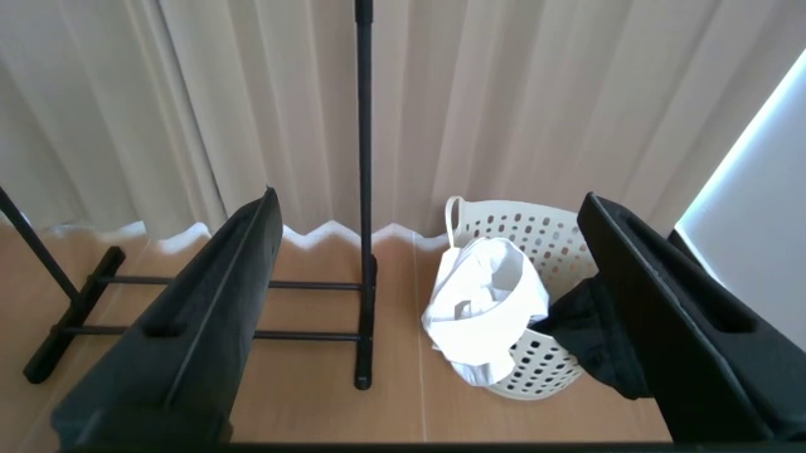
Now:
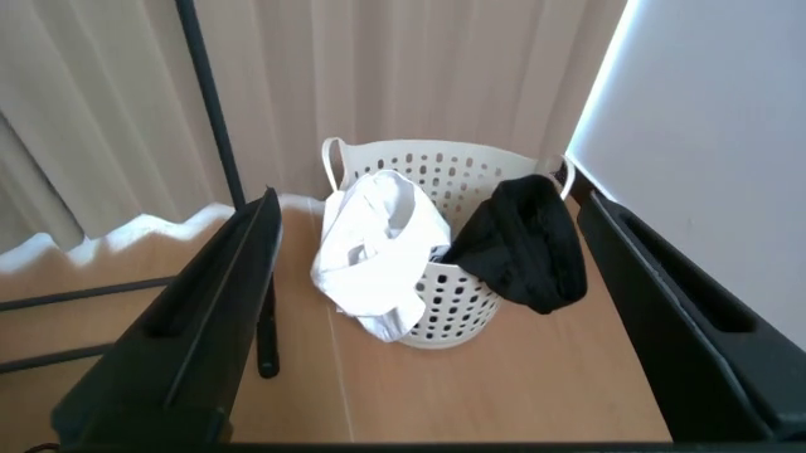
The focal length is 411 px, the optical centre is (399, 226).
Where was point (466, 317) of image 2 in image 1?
[549, 380]
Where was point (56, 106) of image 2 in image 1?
[236, 133]
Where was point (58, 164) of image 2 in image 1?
[227, 176]
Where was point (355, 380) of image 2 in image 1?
[435, 411]
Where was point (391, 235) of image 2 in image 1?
[495, 297]
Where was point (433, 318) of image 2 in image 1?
[518, 374]
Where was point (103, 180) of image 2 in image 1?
[254, 192]
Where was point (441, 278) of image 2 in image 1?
[534, 344]
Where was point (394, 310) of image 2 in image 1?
[486, 364]
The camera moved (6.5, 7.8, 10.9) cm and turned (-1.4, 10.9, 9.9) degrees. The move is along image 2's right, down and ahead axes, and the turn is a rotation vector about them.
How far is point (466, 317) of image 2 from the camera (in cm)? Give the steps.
In image 1: (549, 380)
Lens distortion: small
Without the rotation = (549, 380) rotated by (1.4, -10.9, -9.9) degrees = (486, 341)
Disparity in y = 341 - 317 = 24 px
Pixels from centre = 341 - 226 = 115 px
Depth = (focal length * move down - pixels from centre * move ahead) / disparity = (411 * 7.8 - 115 * 10.9) / 24 = (3205.8 - 1253.5) / 24 = 1952.3 / 24 = 81.3 cm
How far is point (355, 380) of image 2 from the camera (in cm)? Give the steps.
In image 1: (435, 411)
Lens distortion: small
Without the rotation = (435, 411) rotated by (1.4, -10.9, -9.9) degrees = (387, 396)
Disparity in x = 387 - 355 = 32 px
Pixels from centre = 387 - 399 = -12 px
Depth = (focal length * move right - pixels from centre * move ahead) / disparity = (411 * 6.5 - (-12) * 10.9) / 32 = (2671.5 - (-130.8)) / 32 = 2802.3 / 32 = 87.6 cm
